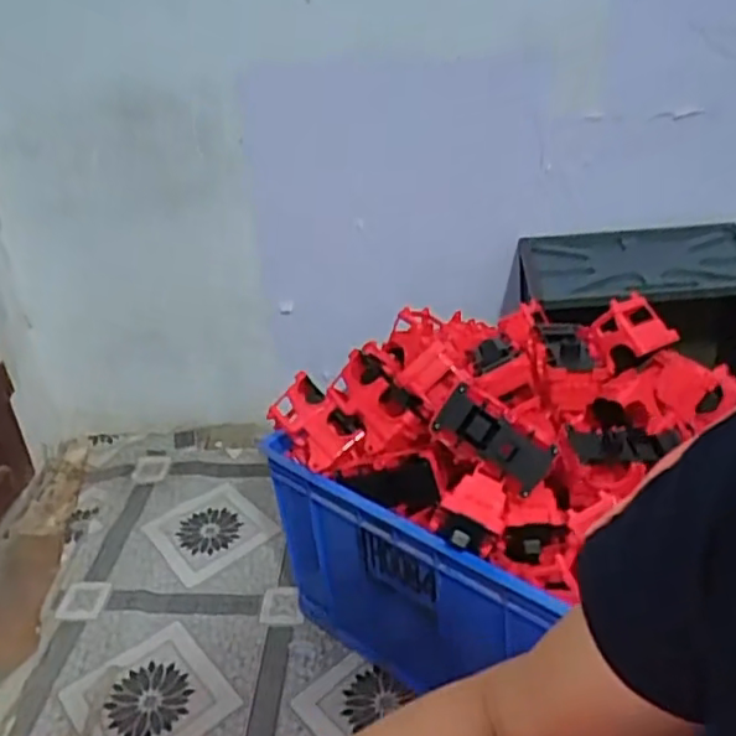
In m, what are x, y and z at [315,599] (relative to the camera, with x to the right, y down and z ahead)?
(-0.088, 0.388, 1.284)

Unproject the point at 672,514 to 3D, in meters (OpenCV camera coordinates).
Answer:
(0.115, 0.056, 0.289)

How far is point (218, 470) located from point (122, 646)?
0.496 m

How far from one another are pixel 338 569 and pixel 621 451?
47.7 centimetres

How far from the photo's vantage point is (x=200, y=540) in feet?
4.882

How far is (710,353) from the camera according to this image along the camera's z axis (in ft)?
4.417

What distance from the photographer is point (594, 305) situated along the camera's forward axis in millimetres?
1353

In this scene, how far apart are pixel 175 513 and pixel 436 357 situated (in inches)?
29.91

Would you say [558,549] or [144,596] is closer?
[558,549]

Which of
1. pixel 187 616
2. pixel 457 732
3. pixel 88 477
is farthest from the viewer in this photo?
pixel 88 477

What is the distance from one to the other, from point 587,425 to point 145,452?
104.1 centimetres

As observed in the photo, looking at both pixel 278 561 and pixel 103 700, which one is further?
pixel 278 561

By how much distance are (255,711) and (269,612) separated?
194 millimetres

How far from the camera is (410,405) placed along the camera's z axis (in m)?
1.075

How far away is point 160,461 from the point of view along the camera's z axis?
169.3 cm

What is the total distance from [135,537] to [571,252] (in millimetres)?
1038

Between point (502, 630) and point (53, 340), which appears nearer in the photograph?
point (502, 630)

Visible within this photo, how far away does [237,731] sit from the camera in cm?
112.1

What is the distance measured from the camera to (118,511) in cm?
157.7

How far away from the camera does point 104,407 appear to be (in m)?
1.838

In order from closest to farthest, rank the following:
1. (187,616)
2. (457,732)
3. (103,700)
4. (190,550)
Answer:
(457,732) → (103,700) → (187,616) → (190,550)

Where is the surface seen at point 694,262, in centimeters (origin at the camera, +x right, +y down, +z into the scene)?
(60.4, -19.6, 141.4)

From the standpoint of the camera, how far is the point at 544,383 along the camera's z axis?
105.0 centimetres
